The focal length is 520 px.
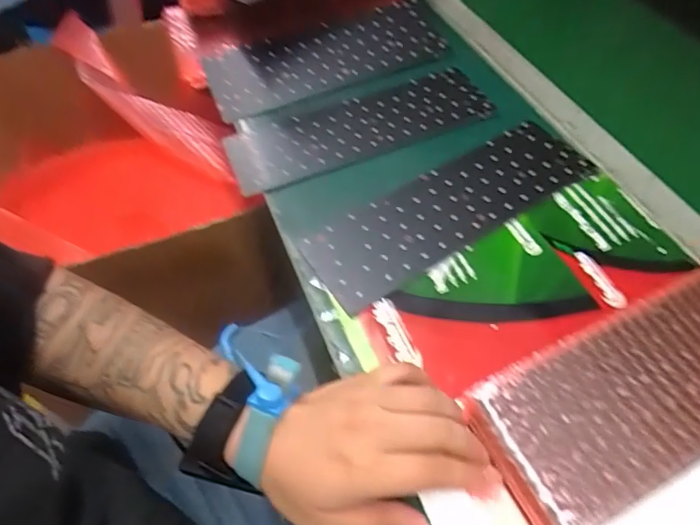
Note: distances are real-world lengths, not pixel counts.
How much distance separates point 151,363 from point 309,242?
0.164 metres

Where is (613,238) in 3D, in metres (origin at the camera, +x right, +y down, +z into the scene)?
(0.233, -0.021, 0.443)

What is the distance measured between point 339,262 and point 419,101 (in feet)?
0.764

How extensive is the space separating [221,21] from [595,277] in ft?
1.651

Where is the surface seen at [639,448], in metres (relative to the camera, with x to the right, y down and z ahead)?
(0.178, 0.114, 0.306)

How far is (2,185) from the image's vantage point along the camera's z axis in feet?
3.448

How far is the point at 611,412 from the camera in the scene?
0.322 m

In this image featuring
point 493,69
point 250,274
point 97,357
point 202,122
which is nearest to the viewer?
point 97,357

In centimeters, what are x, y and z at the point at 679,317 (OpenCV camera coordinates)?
(23.8, 3.9, 35.8)

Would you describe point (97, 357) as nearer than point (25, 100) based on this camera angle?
Yes

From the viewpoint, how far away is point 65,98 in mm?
1060

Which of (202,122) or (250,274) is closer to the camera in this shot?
(250,274)

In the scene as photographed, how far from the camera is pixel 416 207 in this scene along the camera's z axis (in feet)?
1.569

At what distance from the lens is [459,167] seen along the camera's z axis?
0.503 m

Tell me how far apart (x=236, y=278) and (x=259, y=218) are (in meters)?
0.088

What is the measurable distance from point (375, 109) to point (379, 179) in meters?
0.107

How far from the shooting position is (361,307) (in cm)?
41.9

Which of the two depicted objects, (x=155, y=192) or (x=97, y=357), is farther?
(x=155, y=192)

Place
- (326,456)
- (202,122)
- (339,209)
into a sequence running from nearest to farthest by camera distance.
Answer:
(326,456) → (339,209) → (202,122)

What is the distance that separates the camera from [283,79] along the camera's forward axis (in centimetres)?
61.4

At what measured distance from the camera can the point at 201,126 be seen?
1010 millimetres

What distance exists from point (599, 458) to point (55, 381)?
36.8 cm

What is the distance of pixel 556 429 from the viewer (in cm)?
32.1
